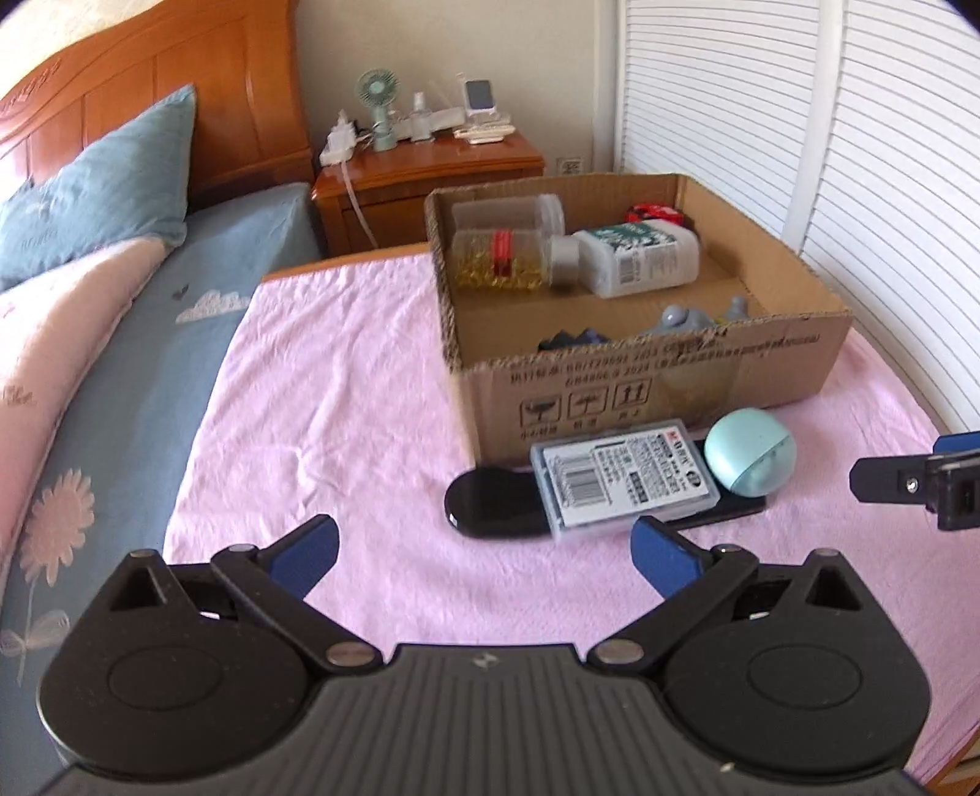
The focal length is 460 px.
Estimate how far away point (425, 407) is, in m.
0.291
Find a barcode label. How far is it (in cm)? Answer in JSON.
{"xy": [580, 485], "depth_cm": 21.7}
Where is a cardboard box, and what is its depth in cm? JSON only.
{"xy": [519, 396], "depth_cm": 21.1}
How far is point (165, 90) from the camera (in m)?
0.689
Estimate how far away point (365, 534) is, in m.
0.232
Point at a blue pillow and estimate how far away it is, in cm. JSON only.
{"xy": [124, 189], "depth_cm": 63.2}
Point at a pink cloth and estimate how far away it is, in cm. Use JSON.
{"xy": [331, 410], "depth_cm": 29.3}
